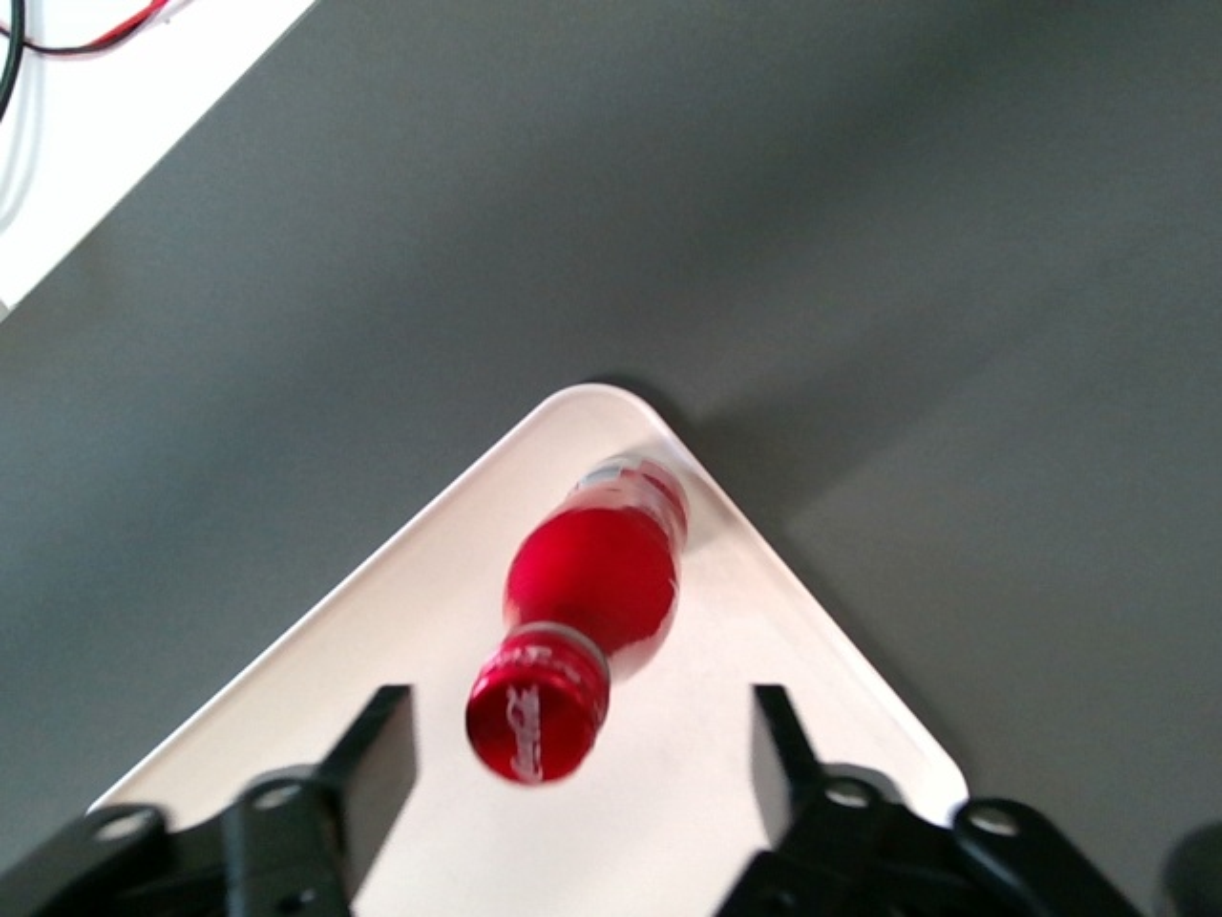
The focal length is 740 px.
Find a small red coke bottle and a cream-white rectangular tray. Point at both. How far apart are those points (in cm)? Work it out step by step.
Small red coke bottle: pixel (592, 587), depth ≈ 18.4 cm
Cream-white rectangular tray: pixel (652, 831), depth ≈ 33.6 cm
Gap across the image ≈ 14.1 cm
Depth gap = 33.6 - 18.4 = 15.2 cm
Straight-line distance = √(gap across the image² + depth gap²) = √(14.1² + 15.2²) = 20.7 cm
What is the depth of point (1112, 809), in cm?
32.0
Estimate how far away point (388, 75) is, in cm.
30.2
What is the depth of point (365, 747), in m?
0.122
